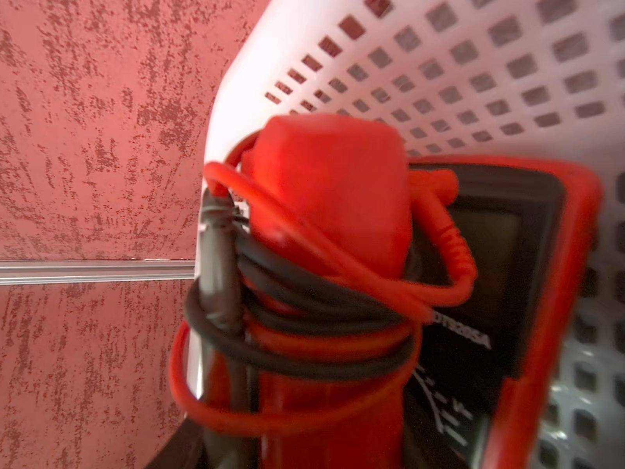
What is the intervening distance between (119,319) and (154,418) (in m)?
0.200

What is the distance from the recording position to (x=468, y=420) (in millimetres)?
94

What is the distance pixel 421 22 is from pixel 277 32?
0.048 m

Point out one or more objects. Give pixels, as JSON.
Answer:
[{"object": "red multimeter", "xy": [332, 190]}]

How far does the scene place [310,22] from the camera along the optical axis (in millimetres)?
85

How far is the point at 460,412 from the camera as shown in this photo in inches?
3.77

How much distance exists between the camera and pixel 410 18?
0.076m

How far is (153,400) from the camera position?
0.529 metres

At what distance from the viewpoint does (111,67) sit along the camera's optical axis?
208 mm

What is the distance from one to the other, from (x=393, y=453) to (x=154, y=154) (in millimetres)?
345

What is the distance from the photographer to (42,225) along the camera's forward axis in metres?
0.384

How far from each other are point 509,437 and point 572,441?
37 mm

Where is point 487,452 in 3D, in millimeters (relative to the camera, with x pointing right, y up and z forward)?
(58, -67, 89)

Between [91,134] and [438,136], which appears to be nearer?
[438,136]

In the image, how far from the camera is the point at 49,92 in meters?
0.214

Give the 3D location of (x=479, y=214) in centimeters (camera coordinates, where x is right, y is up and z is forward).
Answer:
(5.9, 0.7, 9.5)

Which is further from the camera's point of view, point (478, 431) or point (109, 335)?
point (109, 335)

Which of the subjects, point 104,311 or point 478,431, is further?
point 104,311
